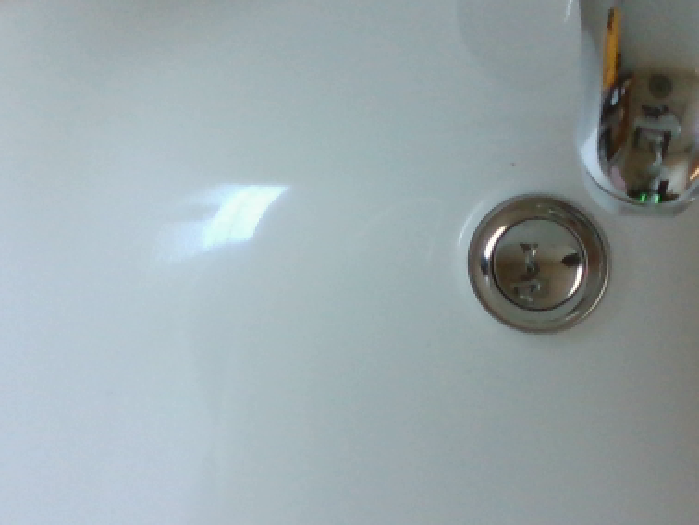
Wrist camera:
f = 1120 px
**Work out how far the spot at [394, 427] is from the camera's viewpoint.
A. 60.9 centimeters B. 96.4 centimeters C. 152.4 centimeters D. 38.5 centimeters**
D

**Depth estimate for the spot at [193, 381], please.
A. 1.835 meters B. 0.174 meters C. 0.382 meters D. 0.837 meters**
C

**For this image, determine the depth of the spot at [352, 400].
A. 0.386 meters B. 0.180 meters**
A

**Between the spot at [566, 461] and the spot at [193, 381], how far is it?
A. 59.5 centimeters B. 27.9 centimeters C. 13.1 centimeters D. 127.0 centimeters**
C

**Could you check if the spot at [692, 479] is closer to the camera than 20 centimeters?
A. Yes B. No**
B

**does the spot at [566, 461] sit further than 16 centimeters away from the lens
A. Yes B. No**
A

